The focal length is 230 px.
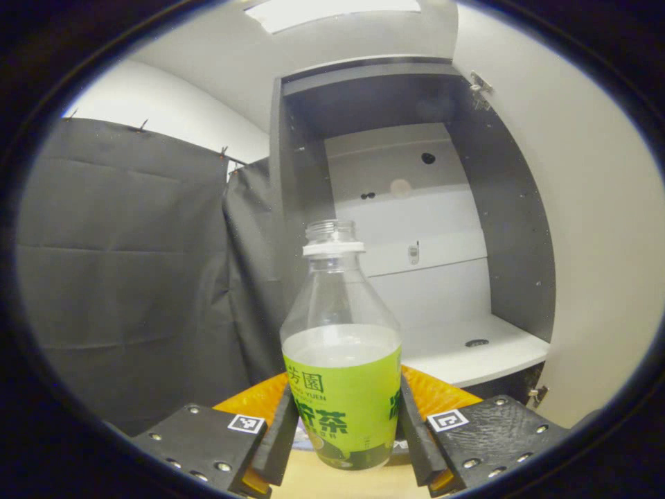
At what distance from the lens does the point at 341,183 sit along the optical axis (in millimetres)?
410

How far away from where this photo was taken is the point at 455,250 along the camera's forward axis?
1.113 feet

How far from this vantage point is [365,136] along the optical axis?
40.1 cm

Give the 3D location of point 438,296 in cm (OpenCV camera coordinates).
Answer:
(18.1, 9.1, 34.2)

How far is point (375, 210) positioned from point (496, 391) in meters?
0.413

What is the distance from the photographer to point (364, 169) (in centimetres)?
39.8

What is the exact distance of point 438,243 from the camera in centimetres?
34.9

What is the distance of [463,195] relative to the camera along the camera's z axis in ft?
1.113

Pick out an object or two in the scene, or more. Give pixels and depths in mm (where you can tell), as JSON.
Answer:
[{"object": "coaster", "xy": [308, 443]}, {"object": "door", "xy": [595, 242]}, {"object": "bare white shelf", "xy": [483, 350]}, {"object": "clear bottle", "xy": [341, 388]}, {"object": "dark cabinet", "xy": [406, 229], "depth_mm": 367}]

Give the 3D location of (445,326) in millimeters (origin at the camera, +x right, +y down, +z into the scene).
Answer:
(199, 154, 332)

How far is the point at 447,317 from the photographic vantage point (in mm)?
334

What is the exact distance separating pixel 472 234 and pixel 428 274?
4.49 inches

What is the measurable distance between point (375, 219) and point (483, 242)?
0.203m

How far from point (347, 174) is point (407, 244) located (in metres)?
0.190

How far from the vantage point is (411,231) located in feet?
1.197
